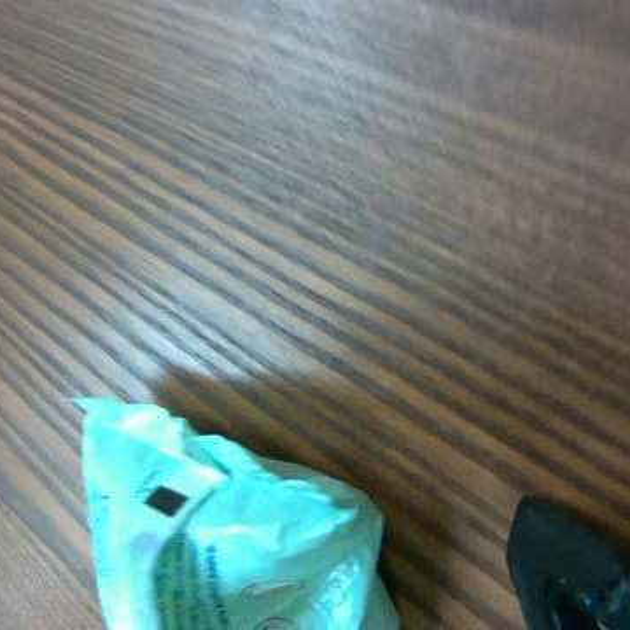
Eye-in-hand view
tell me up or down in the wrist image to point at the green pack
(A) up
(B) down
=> B
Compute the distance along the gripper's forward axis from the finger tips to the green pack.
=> 0.006 m
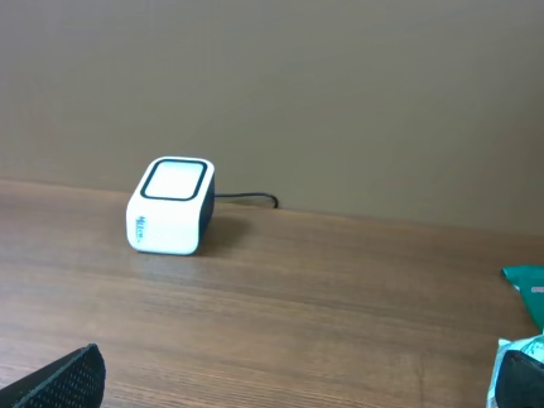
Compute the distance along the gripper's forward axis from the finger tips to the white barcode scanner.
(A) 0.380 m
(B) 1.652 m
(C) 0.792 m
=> A
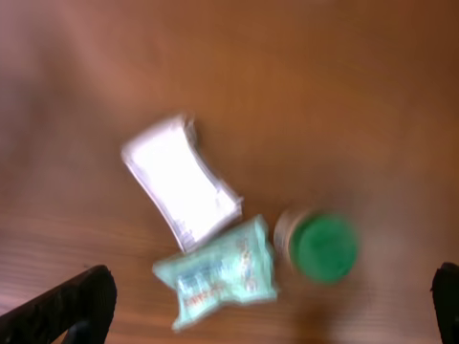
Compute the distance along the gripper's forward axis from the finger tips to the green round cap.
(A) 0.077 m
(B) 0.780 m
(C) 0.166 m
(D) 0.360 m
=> C
